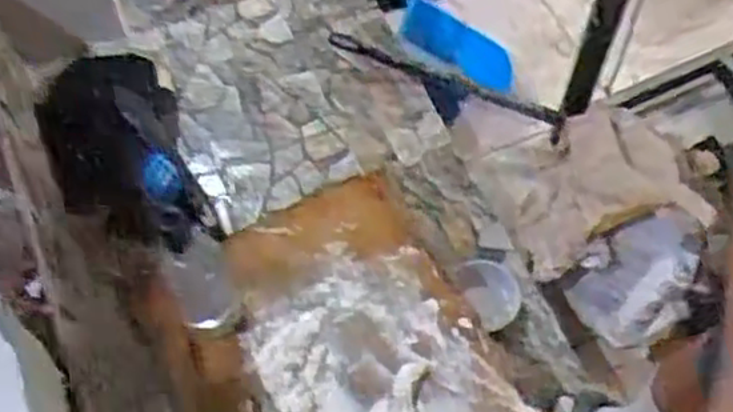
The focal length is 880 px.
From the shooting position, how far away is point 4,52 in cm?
124.3

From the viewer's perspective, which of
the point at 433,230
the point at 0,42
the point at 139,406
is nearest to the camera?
the point at 139,406

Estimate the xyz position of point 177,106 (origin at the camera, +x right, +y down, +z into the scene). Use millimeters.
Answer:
(-296, -157, 1385)

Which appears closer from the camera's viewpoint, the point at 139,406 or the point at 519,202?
the point at 139,406

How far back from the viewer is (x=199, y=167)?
4.271 feet

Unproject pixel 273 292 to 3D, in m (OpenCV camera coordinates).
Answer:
(-0.126, 0.118, 1.199)

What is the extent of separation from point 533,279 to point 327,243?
34.8 centimetres

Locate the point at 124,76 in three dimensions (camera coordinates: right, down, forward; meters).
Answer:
(-0.378, -0.202, 1.377)

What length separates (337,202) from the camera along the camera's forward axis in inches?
51.49

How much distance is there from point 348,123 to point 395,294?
0.364m

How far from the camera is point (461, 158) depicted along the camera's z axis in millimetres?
1550

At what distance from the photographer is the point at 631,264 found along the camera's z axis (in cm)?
133.9

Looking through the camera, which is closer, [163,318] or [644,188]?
[163,318]

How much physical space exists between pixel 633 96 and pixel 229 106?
0.751 m

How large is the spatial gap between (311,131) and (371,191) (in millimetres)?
133

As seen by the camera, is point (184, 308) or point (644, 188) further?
point (644, 188)

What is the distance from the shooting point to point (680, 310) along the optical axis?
1.319 m

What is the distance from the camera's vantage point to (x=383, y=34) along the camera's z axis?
167.4 centimetres

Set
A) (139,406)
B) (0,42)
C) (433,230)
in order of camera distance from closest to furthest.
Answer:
1. (139,406)
2. (0,42)
3. (433,230)

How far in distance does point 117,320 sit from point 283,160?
36.5 cm

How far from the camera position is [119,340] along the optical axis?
1.091 meters

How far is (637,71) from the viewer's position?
179.0cm

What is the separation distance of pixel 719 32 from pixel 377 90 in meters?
0.754
